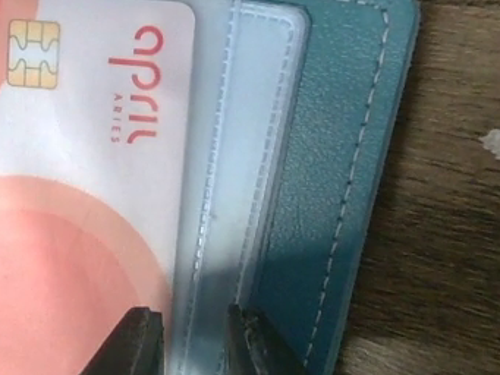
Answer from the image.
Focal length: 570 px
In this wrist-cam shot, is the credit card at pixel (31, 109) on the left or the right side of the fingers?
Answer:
Should be left.
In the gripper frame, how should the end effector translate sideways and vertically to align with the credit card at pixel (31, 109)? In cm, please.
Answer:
Move the gripper 2.8 centimeters to the left and 3.5 centimeters up.
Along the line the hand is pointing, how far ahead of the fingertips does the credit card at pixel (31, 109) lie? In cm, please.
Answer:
That'd be 1.8 centimeters.
